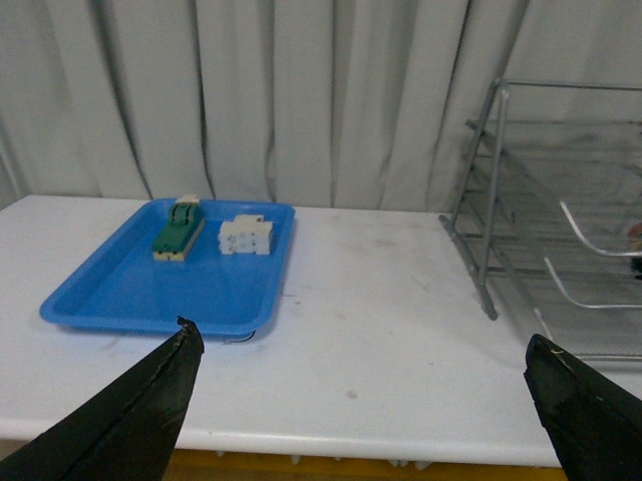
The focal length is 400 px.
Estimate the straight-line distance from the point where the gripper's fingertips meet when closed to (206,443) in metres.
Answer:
0.32

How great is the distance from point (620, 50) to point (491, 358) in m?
0.50

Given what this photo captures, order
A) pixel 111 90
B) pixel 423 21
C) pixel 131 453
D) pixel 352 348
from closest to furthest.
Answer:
1. pixel 131 453
2. pixel 352 348
3. pixel 423 21
4. pixel 111 90

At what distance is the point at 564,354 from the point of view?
0.09m

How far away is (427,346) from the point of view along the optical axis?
46.1 centimetres

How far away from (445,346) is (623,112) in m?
0.49

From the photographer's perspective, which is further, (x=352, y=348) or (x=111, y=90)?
(x=111, y=90)

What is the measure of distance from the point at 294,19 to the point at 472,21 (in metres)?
0.26

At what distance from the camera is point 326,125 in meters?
0.66

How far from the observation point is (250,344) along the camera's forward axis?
0.46m

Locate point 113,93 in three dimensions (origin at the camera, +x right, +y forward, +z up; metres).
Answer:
(-0.335, 0.643, 0.248)

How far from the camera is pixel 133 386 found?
0.246 feet

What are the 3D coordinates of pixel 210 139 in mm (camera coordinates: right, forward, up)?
(-189, 683, 182)

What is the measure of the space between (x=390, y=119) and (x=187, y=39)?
13.25 inches

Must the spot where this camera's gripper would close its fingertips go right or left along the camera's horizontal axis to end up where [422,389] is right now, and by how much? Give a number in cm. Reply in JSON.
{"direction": "right", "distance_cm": 9.6}

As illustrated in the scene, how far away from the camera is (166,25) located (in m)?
0.58

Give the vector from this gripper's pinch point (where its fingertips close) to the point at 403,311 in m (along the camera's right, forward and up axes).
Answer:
(0.097, 0.411, -0.062)

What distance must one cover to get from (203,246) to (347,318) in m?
0.27

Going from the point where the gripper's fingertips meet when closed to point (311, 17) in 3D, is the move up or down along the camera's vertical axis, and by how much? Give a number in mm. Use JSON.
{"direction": "up", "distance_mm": 348}

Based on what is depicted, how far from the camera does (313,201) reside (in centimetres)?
74.5

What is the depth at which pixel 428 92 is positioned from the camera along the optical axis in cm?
61.9

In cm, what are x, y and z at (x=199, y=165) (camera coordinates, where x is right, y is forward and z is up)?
(-21.7, 71.4, 14.4)

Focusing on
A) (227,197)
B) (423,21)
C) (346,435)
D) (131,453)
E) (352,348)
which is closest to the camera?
(131,453)

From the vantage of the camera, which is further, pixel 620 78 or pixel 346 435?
pixel 620 78

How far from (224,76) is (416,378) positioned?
518 millimetres

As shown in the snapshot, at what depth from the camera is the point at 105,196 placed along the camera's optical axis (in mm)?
753

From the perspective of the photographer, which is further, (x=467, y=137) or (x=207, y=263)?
(x=467, y=137)
